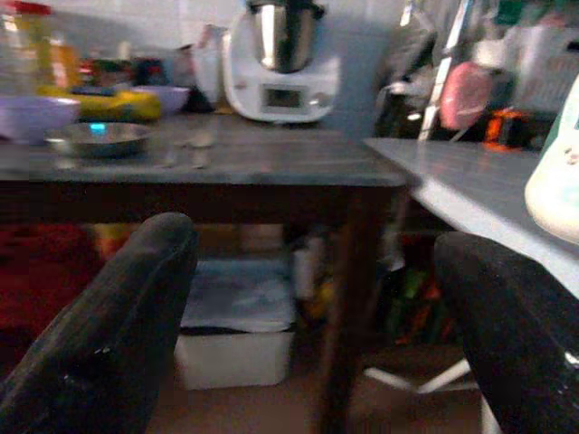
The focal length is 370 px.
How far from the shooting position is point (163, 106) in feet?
3.042

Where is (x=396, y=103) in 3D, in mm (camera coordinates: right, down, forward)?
(279, -306, 992)

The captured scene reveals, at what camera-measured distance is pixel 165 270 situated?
0.242 feet

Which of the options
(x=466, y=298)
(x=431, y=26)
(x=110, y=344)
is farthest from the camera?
(x=431, y=26)

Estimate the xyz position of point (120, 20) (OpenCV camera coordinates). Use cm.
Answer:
(-48.1, -54.1, 100.0)

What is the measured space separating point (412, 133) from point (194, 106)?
23.62 inches

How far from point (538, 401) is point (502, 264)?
0.083ft

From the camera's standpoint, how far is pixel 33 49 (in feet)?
3.075

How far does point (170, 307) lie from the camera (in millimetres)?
78

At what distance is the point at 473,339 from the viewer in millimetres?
80

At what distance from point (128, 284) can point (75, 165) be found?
54.8 cm

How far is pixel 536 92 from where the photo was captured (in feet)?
2.934

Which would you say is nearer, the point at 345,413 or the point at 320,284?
the point at 345,413

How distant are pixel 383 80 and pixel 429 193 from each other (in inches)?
24.40

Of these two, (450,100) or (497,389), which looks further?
(450,100)

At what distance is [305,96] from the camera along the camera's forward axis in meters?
0.897

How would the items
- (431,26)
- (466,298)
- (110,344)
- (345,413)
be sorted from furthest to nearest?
(431,26) → (345,413) → (466,298) → (110,344)

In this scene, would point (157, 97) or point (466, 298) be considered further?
point (157, 97)

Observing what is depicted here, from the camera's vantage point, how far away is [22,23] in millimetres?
905

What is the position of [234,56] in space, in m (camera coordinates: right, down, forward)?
(-0.148, -0.394, 0.898)

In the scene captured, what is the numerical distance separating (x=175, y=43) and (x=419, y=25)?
67.9 cm

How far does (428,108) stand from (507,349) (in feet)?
2.970

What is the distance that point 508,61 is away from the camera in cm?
91.2
